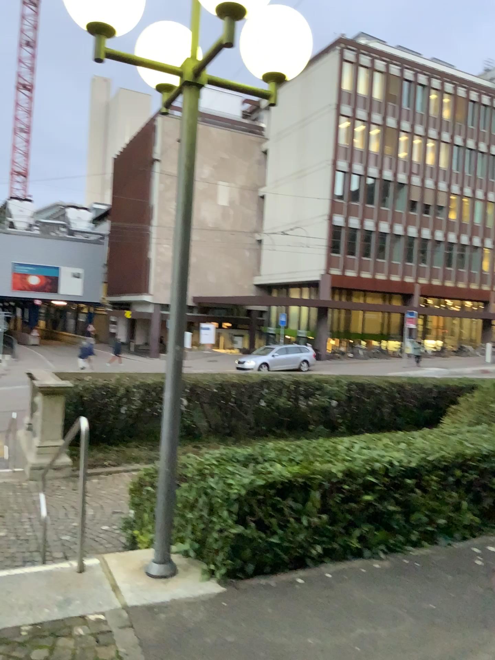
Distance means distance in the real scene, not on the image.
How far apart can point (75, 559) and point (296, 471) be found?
1614mm

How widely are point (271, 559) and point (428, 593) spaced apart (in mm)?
1047

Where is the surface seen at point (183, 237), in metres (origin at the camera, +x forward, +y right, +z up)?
(3.51, -0.41, 0.55)

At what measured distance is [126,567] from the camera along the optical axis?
11.8 feet

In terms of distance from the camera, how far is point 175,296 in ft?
11.2

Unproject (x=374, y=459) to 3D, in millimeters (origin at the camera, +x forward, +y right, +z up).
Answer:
(4344, 1008, -1078)

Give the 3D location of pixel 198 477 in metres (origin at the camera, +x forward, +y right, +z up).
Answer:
(4.21, -0.37, -1.18)

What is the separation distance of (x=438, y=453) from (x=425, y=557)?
0.83 m

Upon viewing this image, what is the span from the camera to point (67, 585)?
3303 mm

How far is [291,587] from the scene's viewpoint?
349cm

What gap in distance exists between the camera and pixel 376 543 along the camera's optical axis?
161 inches

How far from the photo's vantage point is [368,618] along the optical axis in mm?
3199

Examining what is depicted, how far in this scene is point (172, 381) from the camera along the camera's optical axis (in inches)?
138

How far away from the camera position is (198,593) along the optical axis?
3338 millimetres

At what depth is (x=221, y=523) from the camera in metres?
3.71

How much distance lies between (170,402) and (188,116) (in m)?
1.85
